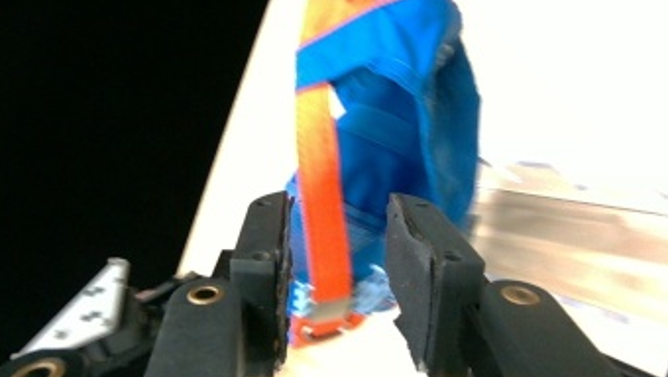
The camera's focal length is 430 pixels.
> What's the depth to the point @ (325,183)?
Depth: 162 mm.
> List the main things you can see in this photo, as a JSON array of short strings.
["black gripper fingers", "blue fabric item", "orange strap", "pale surface"]
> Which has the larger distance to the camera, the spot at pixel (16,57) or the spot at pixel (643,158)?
The spot at pixel (16,57).
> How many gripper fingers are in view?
Two fingers
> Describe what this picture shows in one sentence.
A black two-fingered gripper is held over a blue fabric item with an orange strap, lying on a bright, pale surface.
